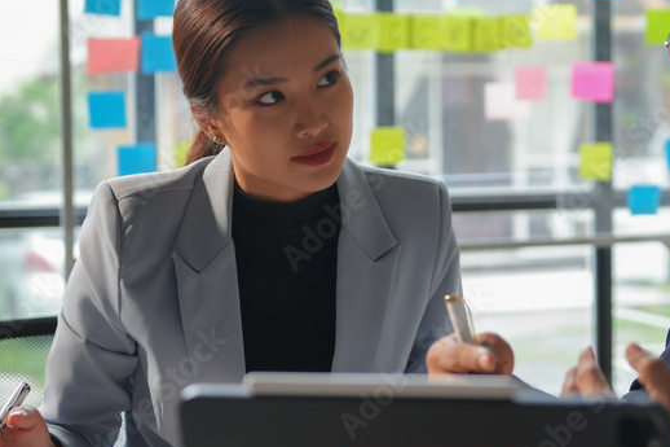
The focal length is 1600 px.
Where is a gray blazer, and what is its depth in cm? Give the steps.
Pixel: (194, 302)
Edge pixels: (51, 360), (450, 224)
Span in pixels = sqrt((450 - 51)^2 + (360 - 224)^2) = 422 px
Real span ≈ 36.0 cm
Distance = focal length * real span / span in pixels = 1600 * 36.0 / 422 = 136.5 cm
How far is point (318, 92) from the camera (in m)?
1.395
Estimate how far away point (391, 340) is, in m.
1.416
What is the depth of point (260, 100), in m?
1.381
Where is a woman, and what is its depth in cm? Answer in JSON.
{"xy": [238, 248], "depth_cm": 142.3}
